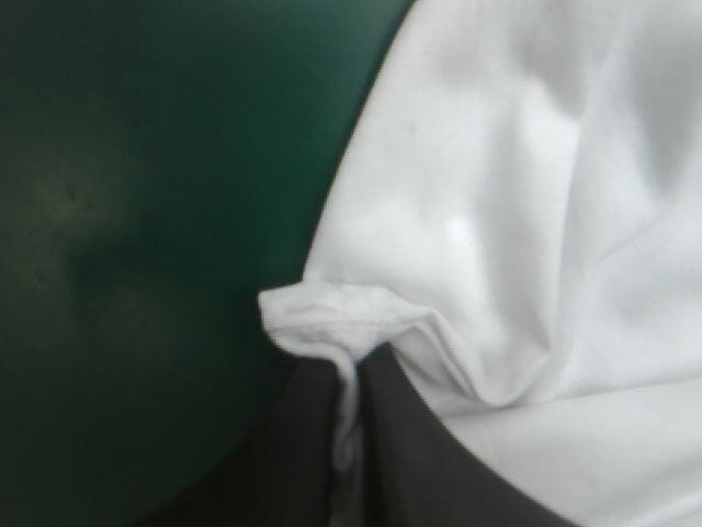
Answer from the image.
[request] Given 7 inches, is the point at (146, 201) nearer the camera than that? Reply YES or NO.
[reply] YES.
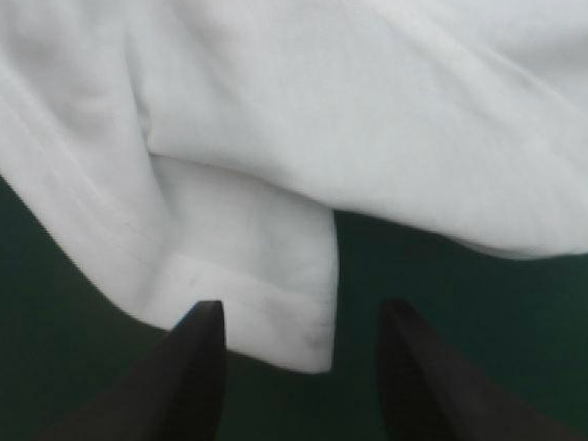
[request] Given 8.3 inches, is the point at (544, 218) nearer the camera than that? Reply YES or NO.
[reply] YES.
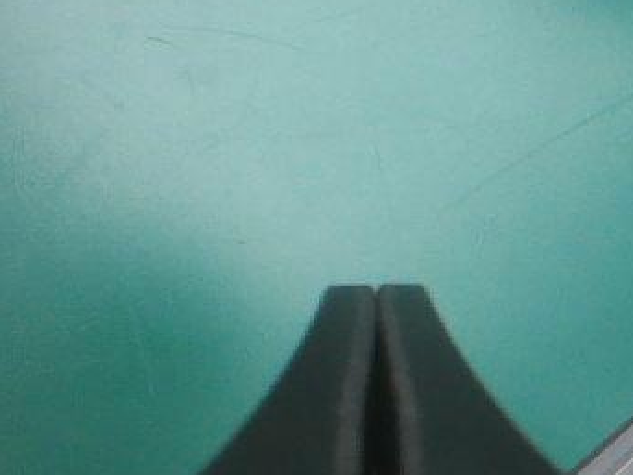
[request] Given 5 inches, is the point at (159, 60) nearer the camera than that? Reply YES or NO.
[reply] NO.
